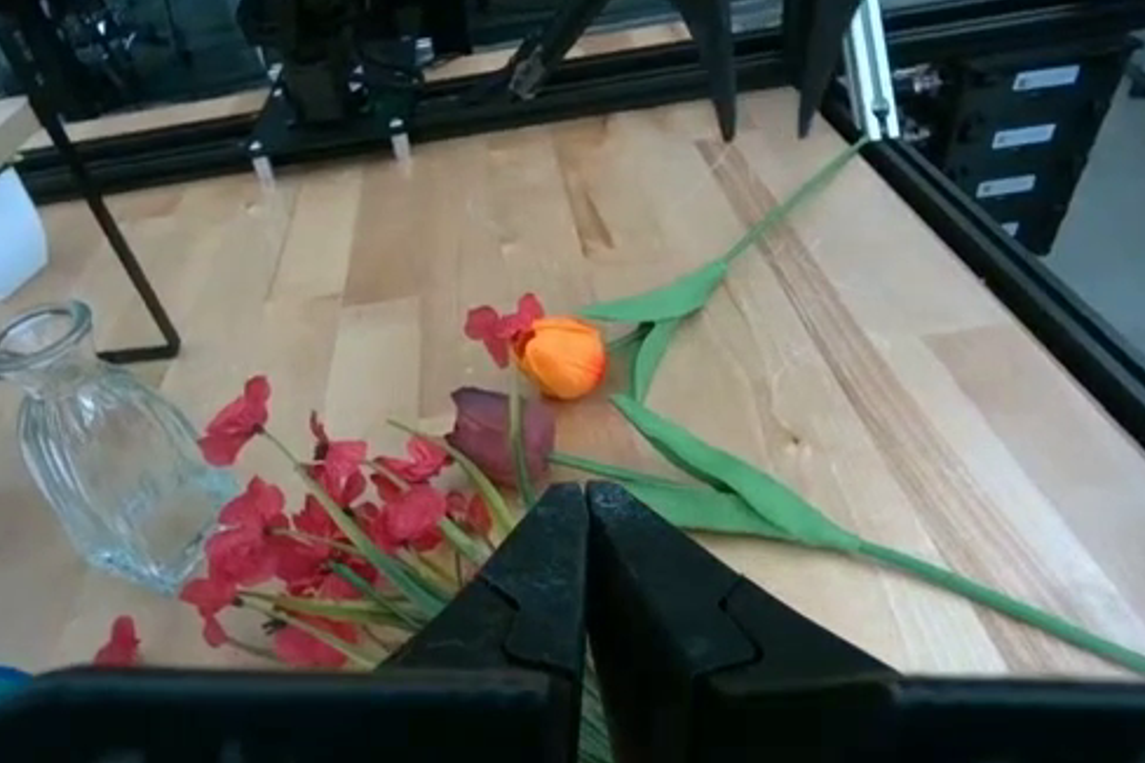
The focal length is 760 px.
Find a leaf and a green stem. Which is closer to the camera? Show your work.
Leaf: pixel (709, 463), depth ≈ 29.1 cm
Green stem: pixel (1132, 660), depth ≈ 23.4 cm
Depths: 23.4 < 29.1
Closer to the camera: green stem
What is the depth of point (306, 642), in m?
0.27
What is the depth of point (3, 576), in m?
0.32
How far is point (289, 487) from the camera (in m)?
0.34
